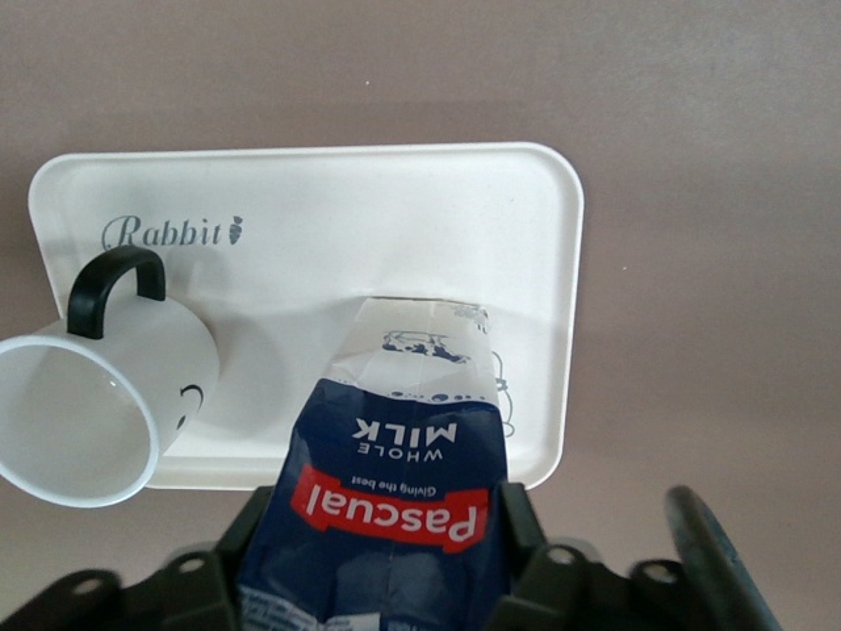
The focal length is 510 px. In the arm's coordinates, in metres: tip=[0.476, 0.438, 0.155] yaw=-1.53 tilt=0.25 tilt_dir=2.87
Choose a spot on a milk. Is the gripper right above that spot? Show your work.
Milk: at (394, 446)
Going straight down, the gripper lands at: (422, 326)
Offset right in the image ≈ 0.003 m
Offset up in the image ≈ 0.027 m, ignoring height (the point only appears below the landing spot because of the viewpoint)
Image right, in the arm's axes = (cos(yaw), sin(yaw)) = (cos(-1.53), sin(-1.53)) = (0.041, -0.999)
Image up, in the arm's axes = (-sin(yaw), cos(yaw)) = (0.999, 0.041)
Move = offset right · image right + offset up · image up = 0.003 · (0.041, -0.999) + 0.027 · (0.999, 0.041) = (0.027, -0.002) m
Goal = tip + move = (0.476, 0.438) + (0.027, -0.002) = (0.503, 0.436) m
Distance to move = √(0.027² + (-0.002)²) = 0.027 m
Lined up (within 0.02 m)? 0.027 ≥ 0.02, so no
